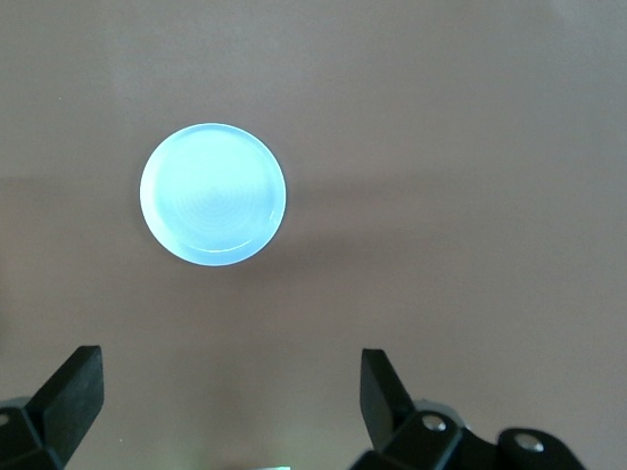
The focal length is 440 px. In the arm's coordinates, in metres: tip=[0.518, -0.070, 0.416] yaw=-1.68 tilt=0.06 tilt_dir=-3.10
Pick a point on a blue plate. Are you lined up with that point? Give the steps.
Blue plate: at (212, 194)
Spot straight below the gripper: (251, 190)
Gap right in the picture ≈ -0.051 m
Gap up in the picture ≈ -0.004 m
Picture right, in the arm's axes = (cos(yaw), sin(yaw)) = (cos(-1.68), sin(-1.68)) = (-0.109, -0.994)
Picture up, in the arm's axes = (-sin(yaw), cos(yaw)) = (0.994, -0.109)
Move = gap right × picture right + gap up × picture up = -0.051 × (-0.109, -0.994) + (-0.004) × (0.994, -0.109) = (0.002, 0.051) m
Goal = tip + move = (0.518, -0.070) + (0.002, 0.051) = (0.520, -0.019) m
Length of the move = √(0.002² + 0.051²) = 0.051 m
Lined up (within 0.02 m)? 0.051 ≥ 0.02, so no
